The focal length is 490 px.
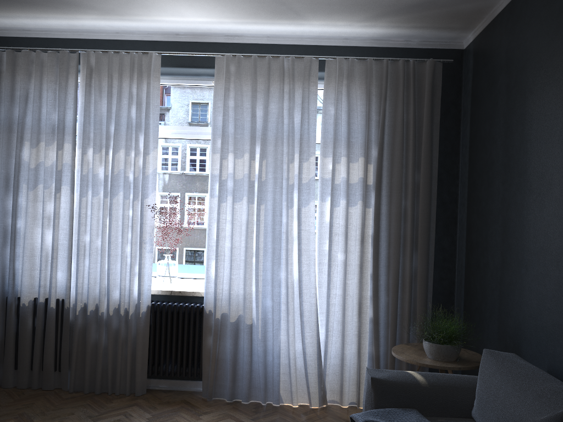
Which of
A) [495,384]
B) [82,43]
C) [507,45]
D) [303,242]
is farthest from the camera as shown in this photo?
[82,43]

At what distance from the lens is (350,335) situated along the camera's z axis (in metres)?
3.86

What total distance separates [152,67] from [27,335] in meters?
2.40

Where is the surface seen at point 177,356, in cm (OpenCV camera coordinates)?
(-87, 116, 407)

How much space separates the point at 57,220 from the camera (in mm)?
3961

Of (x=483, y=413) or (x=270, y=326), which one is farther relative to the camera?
(x=270, y=326)

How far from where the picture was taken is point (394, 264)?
12.6 feet

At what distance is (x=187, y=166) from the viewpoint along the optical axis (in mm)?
4344

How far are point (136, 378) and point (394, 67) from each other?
127 inches

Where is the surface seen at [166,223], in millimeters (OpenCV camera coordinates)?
(-939, 42, 3976)

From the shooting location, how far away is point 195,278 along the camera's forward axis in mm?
4331

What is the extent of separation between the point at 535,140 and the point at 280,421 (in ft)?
8.25

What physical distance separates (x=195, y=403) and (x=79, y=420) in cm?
84

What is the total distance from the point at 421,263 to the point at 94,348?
2.72m

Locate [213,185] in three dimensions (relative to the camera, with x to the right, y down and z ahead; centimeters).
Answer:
(-55, -27, 393)

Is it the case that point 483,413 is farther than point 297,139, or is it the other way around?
point 297,139

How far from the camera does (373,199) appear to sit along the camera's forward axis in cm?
391

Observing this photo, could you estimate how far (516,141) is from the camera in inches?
119

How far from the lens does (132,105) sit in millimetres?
3956

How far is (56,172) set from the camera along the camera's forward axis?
3959mm

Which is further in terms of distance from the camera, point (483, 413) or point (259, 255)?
point (259, 255)

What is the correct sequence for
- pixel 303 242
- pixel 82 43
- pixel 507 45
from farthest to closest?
1. pixel 82 43
2. pixel 303 242
3. pixel 507 45

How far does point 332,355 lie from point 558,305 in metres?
1.86
